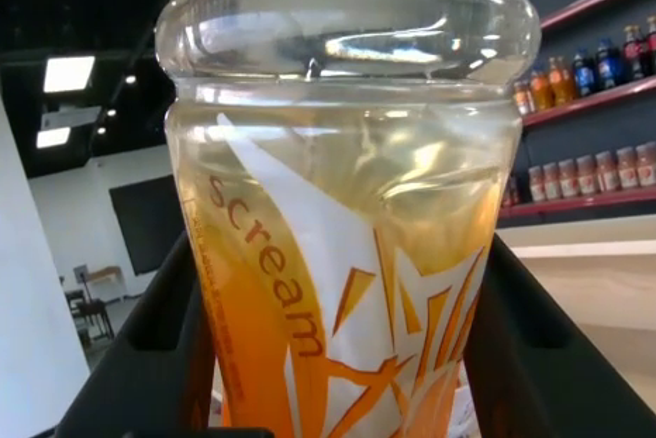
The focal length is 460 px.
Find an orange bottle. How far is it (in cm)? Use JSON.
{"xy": [542, 90], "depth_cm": 209.5}
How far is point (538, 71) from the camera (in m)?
2.160
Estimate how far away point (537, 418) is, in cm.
7.0
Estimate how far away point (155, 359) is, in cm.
7.8
